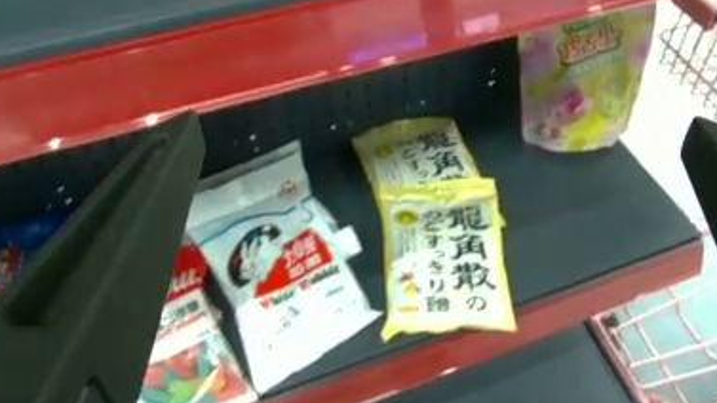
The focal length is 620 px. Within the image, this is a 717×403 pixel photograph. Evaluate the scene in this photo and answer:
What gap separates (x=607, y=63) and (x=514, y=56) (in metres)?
0.119

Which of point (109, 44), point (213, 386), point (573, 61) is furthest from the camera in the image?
point (573, 61)

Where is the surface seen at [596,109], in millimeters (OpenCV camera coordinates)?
(285, -110, 722)

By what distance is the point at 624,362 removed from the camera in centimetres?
95.5

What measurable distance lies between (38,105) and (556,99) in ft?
1.914

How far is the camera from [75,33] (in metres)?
0.281

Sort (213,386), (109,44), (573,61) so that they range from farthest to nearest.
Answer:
(573,61) → (213,386) → (109,44)

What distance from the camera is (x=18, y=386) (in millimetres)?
69

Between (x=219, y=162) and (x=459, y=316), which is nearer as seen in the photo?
(x=459, y=316)

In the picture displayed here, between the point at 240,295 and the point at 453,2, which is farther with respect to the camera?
the point at 240,295

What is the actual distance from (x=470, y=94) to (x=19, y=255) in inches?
21.52

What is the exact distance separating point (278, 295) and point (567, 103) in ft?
1.308

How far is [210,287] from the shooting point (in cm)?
64.2

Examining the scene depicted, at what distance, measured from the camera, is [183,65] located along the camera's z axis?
292 millimetres

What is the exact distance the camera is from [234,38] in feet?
0.958

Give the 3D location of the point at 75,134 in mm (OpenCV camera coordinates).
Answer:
(-130, -31, 295)

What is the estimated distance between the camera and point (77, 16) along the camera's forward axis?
29.0 centimetres

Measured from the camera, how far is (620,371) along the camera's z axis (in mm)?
949

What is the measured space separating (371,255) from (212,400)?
0.211 m

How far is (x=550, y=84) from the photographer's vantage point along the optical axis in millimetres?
714

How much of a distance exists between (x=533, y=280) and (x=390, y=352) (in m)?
0.171

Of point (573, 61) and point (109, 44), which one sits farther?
point (573, 61)

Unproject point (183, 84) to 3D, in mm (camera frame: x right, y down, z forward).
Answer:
(-82, -55, 296)
